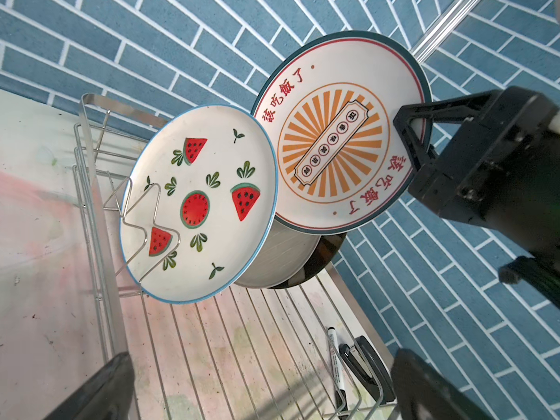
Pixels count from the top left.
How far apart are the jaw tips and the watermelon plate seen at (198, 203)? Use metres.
roughly 0.214 m
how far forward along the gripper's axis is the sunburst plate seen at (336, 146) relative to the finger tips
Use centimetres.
roughly 19.4 cm
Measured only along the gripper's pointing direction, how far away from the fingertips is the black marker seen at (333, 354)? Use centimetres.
roughly 23.3 cm
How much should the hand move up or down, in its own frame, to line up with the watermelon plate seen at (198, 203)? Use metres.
down by 0.037 m
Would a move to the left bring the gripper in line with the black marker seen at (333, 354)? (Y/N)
N
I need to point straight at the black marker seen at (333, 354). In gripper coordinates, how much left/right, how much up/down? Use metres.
right by 0.125 m, down by 0.315 m
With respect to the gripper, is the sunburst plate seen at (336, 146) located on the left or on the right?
right
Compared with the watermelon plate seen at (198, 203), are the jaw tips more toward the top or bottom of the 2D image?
bottom
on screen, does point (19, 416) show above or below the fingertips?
below
